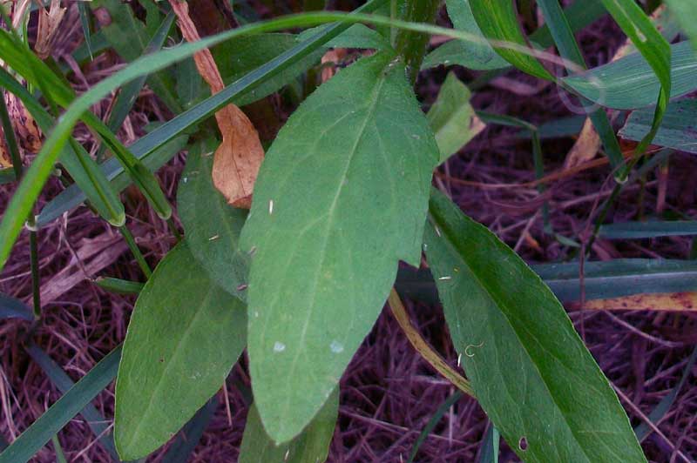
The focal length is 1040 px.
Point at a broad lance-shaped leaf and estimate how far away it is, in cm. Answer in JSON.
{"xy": [332, 233], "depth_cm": 23.0}
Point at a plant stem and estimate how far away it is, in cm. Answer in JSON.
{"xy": [425, 345], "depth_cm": 28.6}
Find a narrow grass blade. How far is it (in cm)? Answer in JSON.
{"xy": [118, 285], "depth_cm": 27.2}
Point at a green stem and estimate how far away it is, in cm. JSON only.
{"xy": [136, 251], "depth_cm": 26.5}
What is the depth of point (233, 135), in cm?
27.5
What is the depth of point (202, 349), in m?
0.264
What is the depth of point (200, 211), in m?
0.271
